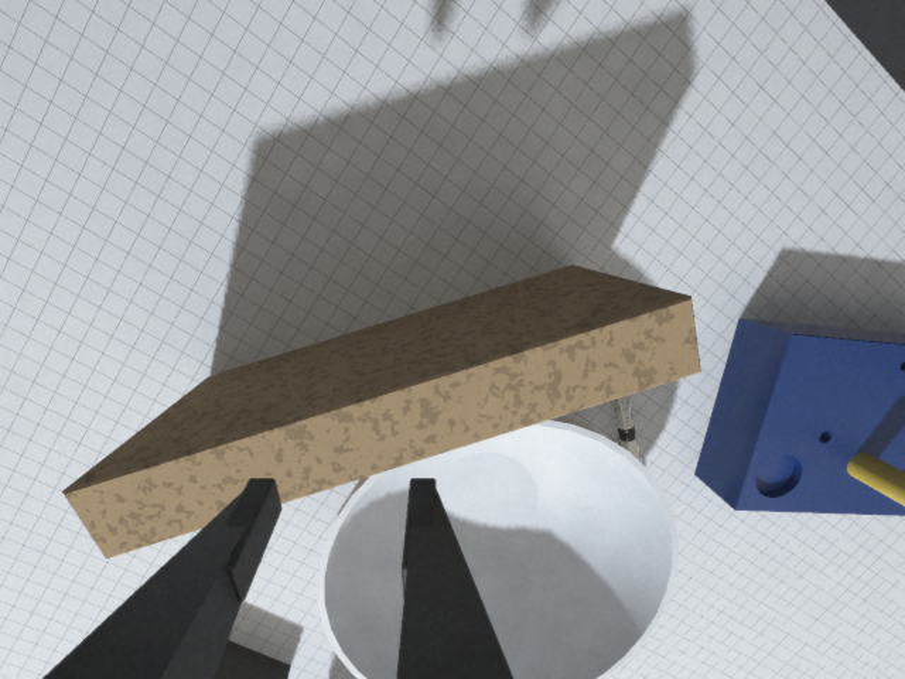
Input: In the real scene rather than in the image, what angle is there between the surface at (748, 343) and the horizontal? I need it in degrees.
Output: 90
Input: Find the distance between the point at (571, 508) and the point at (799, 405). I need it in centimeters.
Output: 12.8
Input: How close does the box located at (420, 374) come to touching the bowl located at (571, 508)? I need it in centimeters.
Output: 1.1
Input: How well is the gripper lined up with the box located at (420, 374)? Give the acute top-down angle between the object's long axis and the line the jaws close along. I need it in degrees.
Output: 17
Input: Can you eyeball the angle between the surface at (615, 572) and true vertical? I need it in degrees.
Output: 27
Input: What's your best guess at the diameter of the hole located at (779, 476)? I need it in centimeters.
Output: 2.6
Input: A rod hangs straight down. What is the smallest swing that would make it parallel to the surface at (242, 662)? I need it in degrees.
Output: 0
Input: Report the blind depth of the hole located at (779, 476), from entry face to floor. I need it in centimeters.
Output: 0.5
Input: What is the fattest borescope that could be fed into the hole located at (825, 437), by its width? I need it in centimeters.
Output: 0.7
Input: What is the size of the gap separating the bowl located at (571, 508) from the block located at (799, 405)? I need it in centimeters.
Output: 5.5
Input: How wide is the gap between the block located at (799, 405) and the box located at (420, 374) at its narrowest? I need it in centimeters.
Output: 9.1
